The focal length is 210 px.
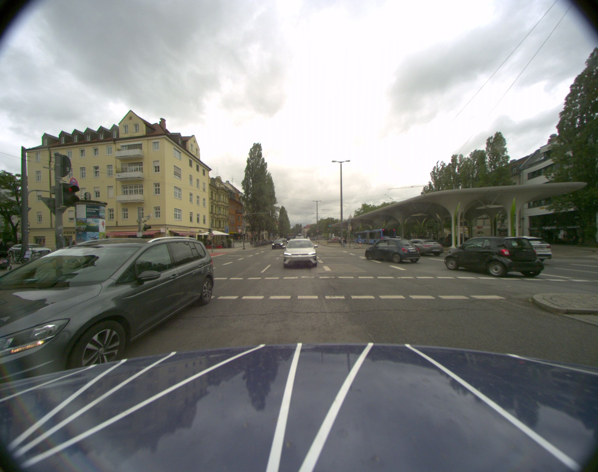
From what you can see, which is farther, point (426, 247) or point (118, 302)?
point (426, 247)

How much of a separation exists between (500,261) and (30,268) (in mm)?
25399

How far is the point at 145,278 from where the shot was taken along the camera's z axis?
3.62 metres

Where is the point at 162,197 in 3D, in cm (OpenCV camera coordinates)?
(-2110, -622, 3231)

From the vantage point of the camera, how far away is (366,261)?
46.7 ft

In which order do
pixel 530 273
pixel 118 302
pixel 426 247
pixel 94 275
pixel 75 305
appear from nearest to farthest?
1. pixel 75 305
2. pixel 118 302
3. pixel 94 275
4. pixel 530 273
5. pixel 426 247

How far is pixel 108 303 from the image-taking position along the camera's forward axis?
102 inches

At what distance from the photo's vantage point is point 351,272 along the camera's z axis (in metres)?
10.0

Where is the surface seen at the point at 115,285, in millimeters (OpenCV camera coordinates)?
(-2381, 612, 2702)

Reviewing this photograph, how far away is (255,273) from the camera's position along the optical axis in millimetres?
10393

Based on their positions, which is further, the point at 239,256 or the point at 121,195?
the point at 121,195

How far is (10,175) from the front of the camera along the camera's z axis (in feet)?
127

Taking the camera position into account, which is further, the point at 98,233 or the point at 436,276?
the point at 98,233

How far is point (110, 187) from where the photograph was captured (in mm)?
34216

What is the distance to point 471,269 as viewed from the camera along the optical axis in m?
8.68

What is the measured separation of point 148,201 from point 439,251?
1521 inches

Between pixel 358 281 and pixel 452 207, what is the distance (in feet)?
82.3

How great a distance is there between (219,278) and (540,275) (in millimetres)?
14192

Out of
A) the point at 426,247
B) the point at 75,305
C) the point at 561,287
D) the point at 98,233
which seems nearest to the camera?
the point at 75,305

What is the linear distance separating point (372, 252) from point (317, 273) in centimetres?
575

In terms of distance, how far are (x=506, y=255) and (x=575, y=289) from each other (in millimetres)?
1800

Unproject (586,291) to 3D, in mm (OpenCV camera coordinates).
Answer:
(8519, 1590, 6244)

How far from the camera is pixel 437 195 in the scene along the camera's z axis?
2380cm
